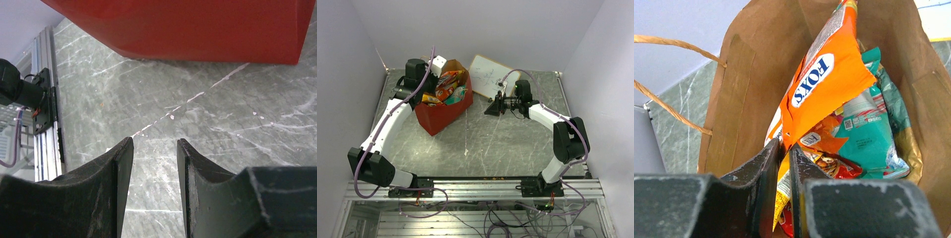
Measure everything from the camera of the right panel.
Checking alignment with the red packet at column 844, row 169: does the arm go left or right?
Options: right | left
right
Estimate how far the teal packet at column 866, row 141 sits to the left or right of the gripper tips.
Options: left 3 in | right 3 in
right 3 in
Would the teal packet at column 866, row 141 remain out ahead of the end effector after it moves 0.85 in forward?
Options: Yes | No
Yes
